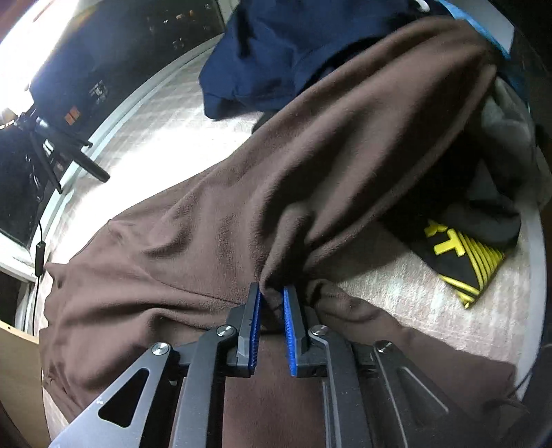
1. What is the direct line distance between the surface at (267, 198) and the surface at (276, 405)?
Around 12.0 cm.
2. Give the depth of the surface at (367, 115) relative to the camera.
Around 7.7 cm.
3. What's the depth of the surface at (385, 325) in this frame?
Around 10.7 cm.
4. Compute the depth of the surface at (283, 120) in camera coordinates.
Around 9.9 cm.
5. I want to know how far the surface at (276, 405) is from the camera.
Around 9.4 cm.
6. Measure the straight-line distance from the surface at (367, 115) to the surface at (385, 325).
Around 11.6 cm.
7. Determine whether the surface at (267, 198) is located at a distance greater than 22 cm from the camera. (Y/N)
N.
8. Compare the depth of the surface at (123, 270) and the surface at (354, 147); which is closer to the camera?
The surface at (354, 147).
